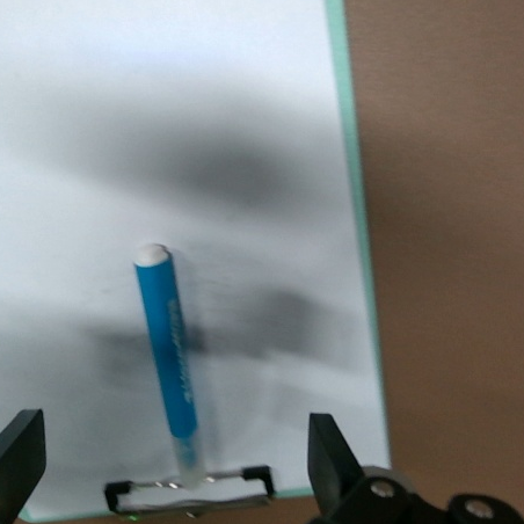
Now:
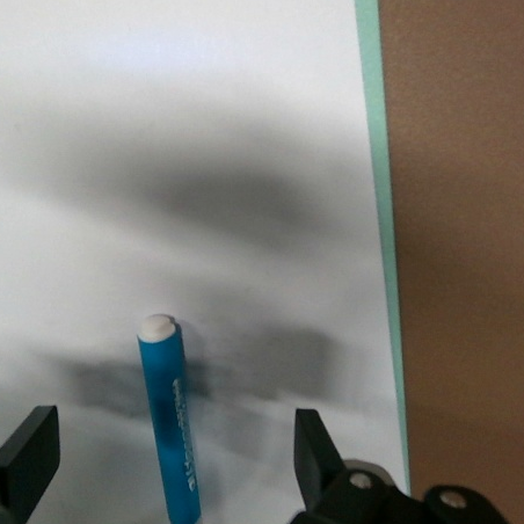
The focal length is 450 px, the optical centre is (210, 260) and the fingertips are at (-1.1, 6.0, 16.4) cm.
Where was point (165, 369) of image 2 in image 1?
[160, 291]
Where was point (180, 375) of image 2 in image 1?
[173, 296]
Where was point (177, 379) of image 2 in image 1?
[171, 300]
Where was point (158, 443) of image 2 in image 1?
[157, 366]
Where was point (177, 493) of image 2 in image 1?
[176, 406]
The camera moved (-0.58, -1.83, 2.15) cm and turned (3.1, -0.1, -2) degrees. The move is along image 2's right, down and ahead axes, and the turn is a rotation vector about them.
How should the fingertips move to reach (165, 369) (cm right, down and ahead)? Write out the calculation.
Match in image 1: (160, 291)
Lens distortion: small
With the camera's turn undone = (160, 291) rotated by (-3.1, 0.1, 2) degrees = (159, 314)
Parallax in y = 314 - 369 = -55 px
Pixels from centre = 314 - 260 = 54 px
Depth = (focal length * move down - pixels from centre * move ahead) / parallax = (450 * (-1.83) - 54 * 2.15) / (-55) = (-823.5 - 116.1) / (-55) = -939.6 / (-55) = 17.1 cm
Right of the camera = (x - centre x) * depth / focal length = (165 - 210) * 17.1 / 450 = -1.7 cm
Down from the camera = (y - centre y) * depth / focal length = (369 - 260) * 17.1 / 450 = 4.1 cm
From the fingertips = (right, down, depth) - fingertips = (-1.7, 4.1, 17.1) - (-1.1, 6.0, 16.4) = (-0.6, -1.9, 0.7) cm
Between the fingers? maybe
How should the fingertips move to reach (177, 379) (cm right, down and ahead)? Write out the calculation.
Match in image 1: (171, 300)
Lens distortion: small
With the camera's turn undone = (171, 300) rotated by (-3.1, 0.1, 2) degrees = (170, 323)
Parallax in y = 323 - 379 = -56 px
Pixels from centre = 323 - 260 = 63 px
Depth = (focal length * move down - pixels from centre * move ahead) / parallax = (450 * (-1.83) - 63 * 2.15) / (-56) = (-823.5 - 135.45) / (-56) = -958.95 / (-56) = 17.1 cm
Right of the camera = (x - centre x) * depth / focal length = (177 - 210) * 17.1 / 450 = -1.3 cm
Down from the camera = (y - centre y) * depth / focal length = (379 - 260) * 17.1 / 450 = 4.5 cm
From the fingertips = (right, down, depth) - fingertips = (-1.3, 4.5, 17.1) - (-1.1, 6.0, 16.4) = (-0.2, -1.5, 0.7) cm
Between the fingers? maybe
